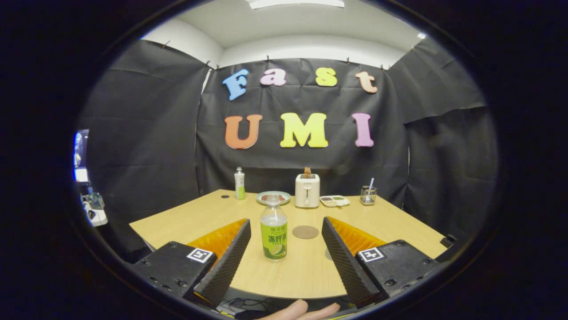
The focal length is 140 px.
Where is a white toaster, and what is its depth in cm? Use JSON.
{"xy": [307, 190], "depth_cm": 66.2}
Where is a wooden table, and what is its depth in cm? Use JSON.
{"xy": [191, 218], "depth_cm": 44.3}
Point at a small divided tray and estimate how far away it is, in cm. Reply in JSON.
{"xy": [334, 201], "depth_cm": 72.0}
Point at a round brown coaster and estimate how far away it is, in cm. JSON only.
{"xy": [305, 232], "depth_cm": 42.8}
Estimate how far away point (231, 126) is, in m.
1.03
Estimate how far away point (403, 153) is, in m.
0.88
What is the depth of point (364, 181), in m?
0.93
